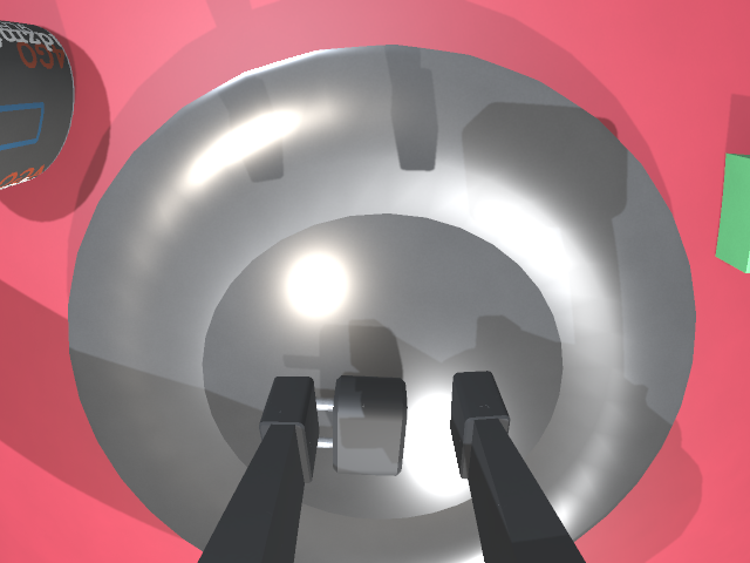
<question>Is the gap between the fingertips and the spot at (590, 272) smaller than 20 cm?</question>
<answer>Yes.</answer>
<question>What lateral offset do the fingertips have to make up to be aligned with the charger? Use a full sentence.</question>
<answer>The left/right gap between the gripper fingers and the charger measures 0.6 cm left.</answer>
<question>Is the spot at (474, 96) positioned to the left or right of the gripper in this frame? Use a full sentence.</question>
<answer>Compared with the jaws, the spot at (474, 96) is off to the right.</answer>
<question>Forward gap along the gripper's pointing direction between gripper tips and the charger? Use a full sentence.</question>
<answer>The axial distance from the jaws to the charger is 3.6 cm.</answer>
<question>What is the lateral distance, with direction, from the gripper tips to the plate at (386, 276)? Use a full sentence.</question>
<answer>Taken left-right from the claw, the plate is located 0.2 cm right.</answer>
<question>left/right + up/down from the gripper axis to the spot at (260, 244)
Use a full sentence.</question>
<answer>Lining up the fingers on the spot at (260, 244) means moving them 4.3 cm left and 2.5 cm up.</answer>
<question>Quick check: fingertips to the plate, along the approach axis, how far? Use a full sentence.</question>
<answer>The gripper's remaining advance to be level with the plate is 6.1 cm.</answer>
